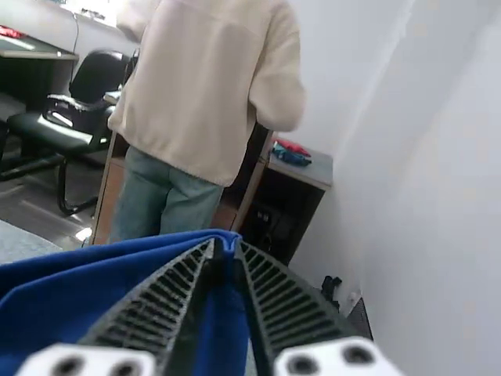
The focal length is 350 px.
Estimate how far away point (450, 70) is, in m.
1.17
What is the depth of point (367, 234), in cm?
141.0
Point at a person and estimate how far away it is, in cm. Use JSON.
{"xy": [204, 94], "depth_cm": 97.7}
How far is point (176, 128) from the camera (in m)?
1.02
